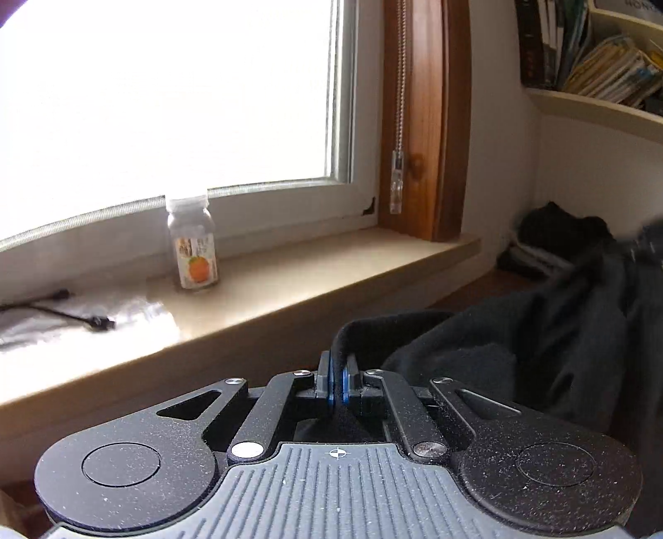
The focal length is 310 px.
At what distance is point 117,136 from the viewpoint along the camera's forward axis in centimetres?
23.1

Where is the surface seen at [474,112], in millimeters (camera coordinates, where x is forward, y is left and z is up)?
(432, -227, 282)

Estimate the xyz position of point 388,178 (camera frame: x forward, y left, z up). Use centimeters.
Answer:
(45.2, -7.6, 15.4)

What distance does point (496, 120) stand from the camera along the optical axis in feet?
1.635

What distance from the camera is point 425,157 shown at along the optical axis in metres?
0.401

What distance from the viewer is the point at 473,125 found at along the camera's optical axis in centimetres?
44.1

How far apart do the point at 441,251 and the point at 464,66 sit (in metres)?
0.286

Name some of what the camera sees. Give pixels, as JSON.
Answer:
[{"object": "black garment", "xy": [538, 344]}]

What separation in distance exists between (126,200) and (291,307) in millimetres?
207

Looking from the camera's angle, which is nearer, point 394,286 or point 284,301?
point 284,301

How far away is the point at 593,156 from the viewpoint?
0.639m

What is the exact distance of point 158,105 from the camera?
0.250 m

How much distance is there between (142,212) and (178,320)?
123 millimetres

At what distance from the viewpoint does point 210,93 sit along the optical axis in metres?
0.286

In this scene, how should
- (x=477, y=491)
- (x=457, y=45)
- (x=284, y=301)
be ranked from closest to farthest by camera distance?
(x=477, y=491) < (x=284, y=301) < (x=457, y=45)

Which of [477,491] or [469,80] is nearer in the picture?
[477,491]

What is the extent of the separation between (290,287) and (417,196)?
251mm

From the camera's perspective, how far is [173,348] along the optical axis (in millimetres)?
185
